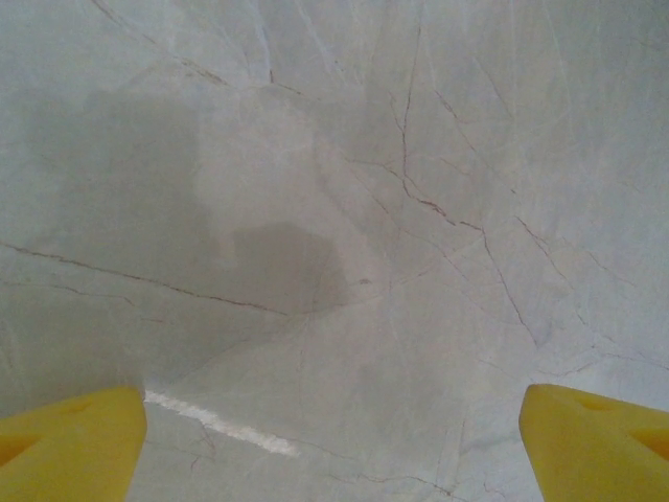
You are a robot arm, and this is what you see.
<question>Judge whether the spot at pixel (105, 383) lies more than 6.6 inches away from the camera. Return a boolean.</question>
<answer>False</answer>
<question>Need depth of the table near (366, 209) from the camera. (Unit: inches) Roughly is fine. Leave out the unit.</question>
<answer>5</answer>
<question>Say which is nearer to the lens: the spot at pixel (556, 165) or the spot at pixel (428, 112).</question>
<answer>spot at pixel (428, 112)</answer>
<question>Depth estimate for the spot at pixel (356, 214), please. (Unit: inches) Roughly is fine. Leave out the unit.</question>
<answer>4</answer>
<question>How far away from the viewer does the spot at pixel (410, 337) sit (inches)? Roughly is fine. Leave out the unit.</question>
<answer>5</answer>
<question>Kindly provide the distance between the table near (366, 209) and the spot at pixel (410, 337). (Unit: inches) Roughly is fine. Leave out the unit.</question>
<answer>2</answer>
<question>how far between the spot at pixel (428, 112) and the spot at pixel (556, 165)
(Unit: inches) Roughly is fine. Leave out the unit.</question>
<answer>2</answer>
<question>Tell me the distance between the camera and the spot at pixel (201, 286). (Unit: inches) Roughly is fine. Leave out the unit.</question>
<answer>4</answer>
